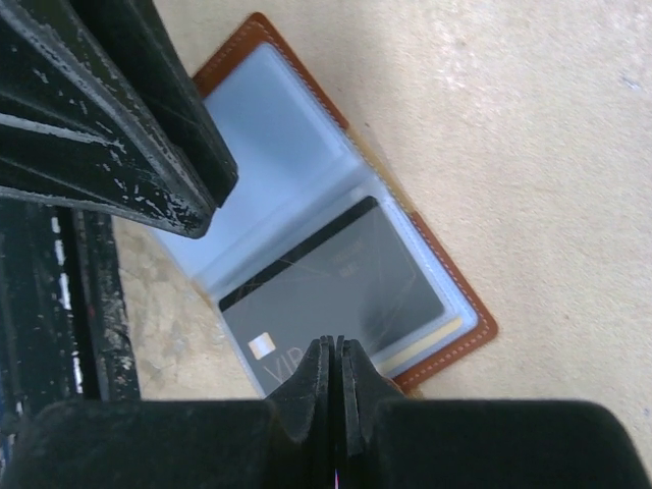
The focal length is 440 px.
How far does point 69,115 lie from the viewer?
107 mm

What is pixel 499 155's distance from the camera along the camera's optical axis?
16.7cm

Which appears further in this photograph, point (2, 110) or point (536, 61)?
point (536, 61)

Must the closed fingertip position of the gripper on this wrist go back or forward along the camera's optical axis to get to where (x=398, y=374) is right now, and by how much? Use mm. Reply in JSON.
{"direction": "forward", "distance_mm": 27}

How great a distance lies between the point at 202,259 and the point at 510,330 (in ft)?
0.432

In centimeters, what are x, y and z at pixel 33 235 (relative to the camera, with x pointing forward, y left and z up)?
(24.8, 16.1, 0.5)

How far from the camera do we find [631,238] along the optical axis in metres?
0.152

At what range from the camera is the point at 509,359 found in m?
0.167

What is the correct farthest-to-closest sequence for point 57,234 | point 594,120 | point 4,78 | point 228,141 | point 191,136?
point 57,234 → point 228,141 → point 594,120 → point 191,136 → point 4,78

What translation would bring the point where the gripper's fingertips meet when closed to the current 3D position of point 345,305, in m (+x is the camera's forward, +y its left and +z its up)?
(0.029, -0.004, 0.004)

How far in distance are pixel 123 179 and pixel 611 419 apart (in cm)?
12.0

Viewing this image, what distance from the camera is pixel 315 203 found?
0.180 metres

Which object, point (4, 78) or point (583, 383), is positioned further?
point (583, 383)

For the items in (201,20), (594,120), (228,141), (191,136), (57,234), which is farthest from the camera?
(57,234)

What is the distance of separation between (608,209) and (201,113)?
143 mm

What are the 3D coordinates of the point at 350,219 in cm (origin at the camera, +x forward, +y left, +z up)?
(17.6, -1.0, 1.0)

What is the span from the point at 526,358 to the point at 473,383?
2.3cm

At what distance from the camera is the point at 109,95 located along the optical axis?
0.100 metres

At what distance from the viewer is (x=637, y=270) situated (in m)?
0.152

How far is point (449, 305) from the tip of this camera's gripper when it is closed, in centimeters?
4.6

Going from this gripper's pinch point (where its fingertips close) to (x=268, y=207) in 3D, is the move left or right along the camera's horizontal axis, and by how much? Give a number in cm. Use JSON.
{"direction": "left", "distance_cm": 2.8}

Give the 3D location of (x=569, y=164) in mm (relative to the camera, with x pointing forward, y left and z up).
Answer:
(159, -90, 29)

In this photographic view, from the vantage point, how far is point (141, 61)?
11.8 cm

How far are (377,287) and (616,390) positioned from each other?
9.5 cm

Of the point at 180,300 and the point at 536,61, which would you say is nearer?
the point at 536,61

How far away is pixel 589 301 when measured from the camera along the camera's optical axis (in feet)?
0.516

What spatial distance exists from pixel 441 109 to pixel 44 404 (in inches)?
10.17
